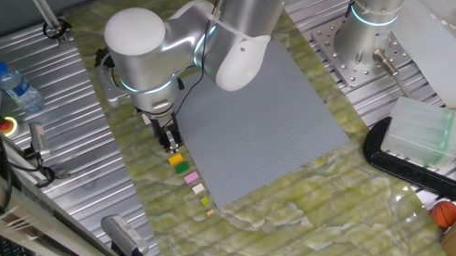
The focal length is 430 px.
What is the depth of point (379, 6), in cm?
102.2
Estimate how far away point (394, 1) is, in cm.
101.1
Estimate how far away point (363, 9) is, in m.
1.055
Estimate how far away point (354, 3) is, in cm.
107.8
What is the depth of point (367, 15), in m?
1.061
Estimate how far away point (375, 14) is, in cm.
104.8
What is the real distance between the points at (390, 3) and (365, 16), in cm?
7.3
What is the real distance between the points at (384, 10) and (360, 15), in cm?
6.5
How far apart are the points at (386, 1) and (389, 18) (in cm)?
6.8
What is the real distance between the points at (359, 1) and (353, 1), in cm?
3.3
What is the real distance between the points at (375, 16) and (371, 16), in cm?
1.1
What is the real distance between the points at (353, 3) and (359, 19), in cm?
4.2
